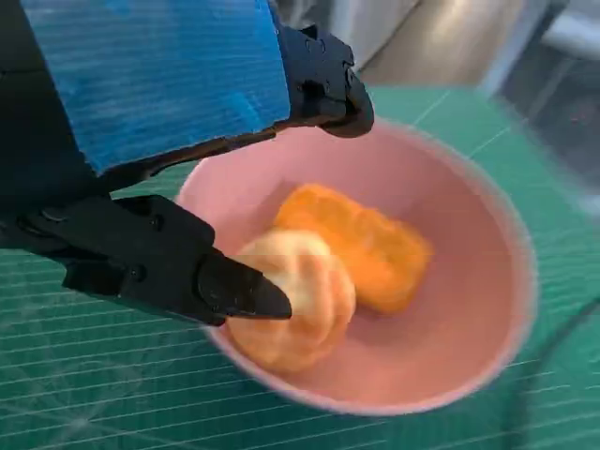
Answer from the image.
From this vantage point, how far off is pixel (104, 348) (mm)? 242 mm from the camera.
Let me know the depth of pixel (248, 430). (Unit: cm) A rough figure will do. Maybe 22 cm.
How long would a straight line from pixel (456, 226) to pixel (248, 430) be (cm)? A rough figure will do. The distance is about 19 cm.
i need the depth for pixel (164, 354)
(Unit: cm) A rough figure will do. About 24 cm from the camera.
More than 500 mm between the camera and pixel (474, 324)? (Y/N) N.
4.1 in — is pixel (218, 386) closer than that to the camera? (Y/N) N.
